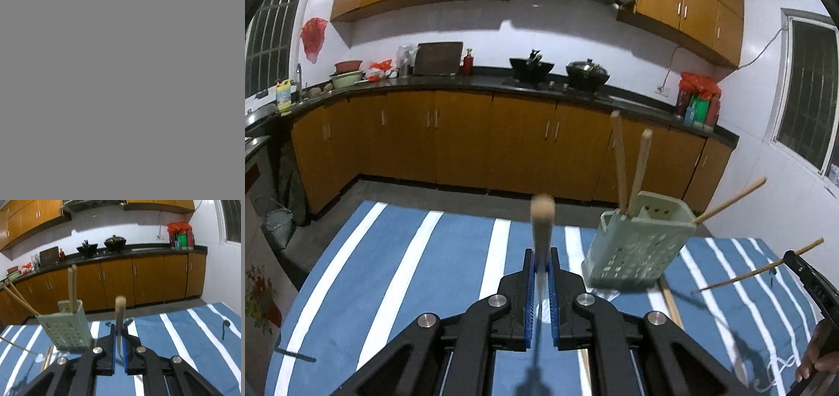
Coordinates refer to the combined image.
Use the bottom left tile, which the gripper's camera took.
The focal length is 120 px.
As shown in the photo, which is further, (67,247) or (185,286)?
(67,247)

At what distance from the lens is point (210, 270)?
1.298m

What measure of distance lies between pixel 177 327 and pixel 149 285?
1.171 m

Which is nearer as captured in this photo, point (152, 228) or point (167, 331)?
point (167, 331)

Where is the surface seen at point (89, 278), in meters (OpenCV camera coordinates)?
(-0.379, -0.243, 1.392)

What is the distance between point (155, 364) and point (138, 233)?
1969 millimetres

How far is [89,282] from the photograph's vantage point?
4.637 ft

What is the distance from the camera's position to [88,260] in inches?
50.93

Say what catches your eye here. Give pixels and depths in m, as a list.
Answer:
- pale green perforated holder (67, 328): 0.265 m

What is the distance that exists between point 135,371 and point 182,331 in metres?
0.346

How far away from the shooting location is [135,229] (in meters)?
1.644

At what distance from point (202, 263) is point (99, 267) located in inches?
57.92

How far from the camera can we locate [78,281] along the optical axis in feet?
4.578

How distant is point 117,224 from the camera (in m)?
1.599

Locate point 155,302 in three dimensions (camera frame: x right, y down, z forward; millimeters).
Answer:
(520, 67, 1654)

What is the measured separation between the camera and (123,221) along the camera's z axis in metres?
1.579

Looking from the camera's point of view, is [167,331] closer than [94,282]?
Yes

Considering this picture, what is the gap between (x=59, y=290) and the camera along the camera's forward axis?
1.429m
